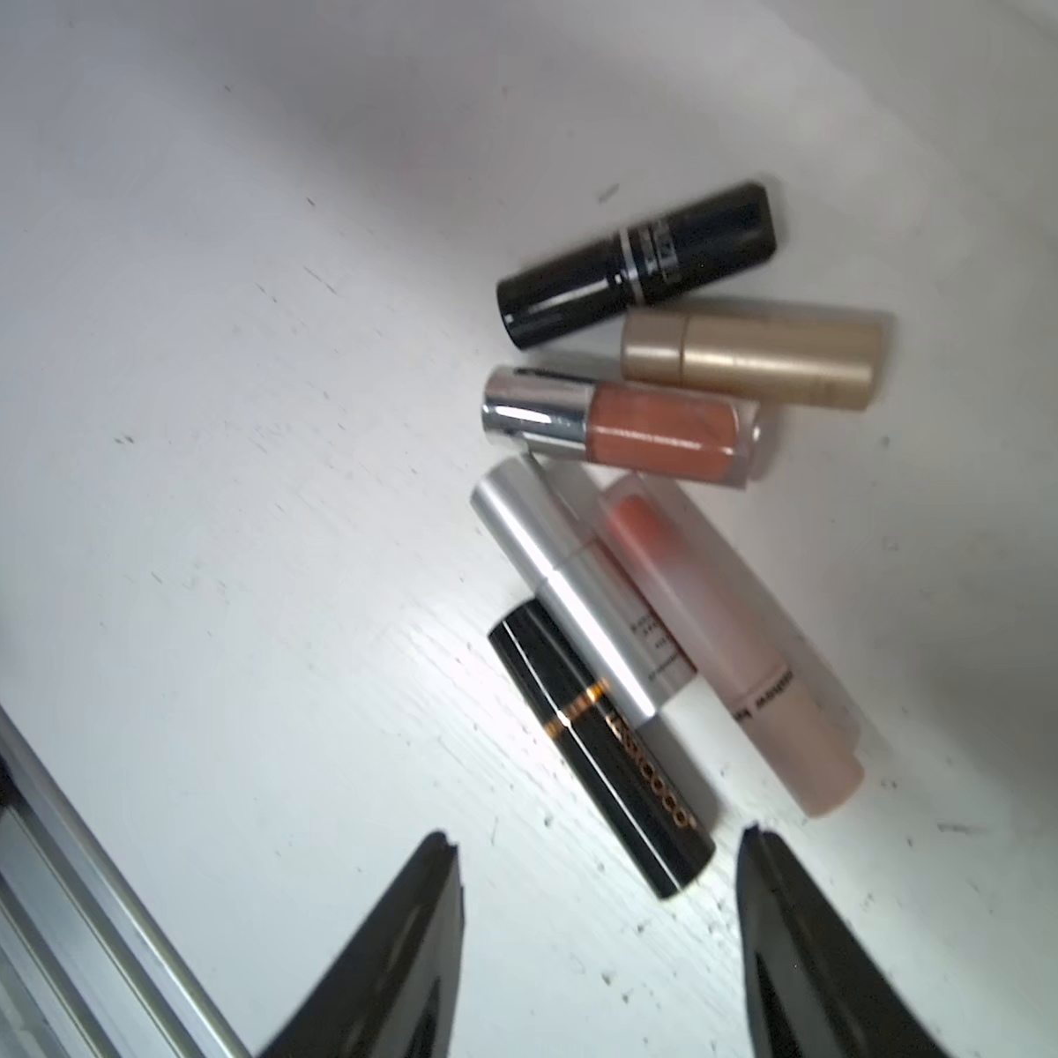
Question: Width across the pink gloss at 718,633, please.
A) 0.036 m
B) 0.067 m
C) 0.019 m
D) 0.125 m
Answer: C)

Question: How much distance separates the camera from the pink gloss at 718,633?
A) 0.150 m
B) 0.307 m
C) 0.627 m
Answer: A)

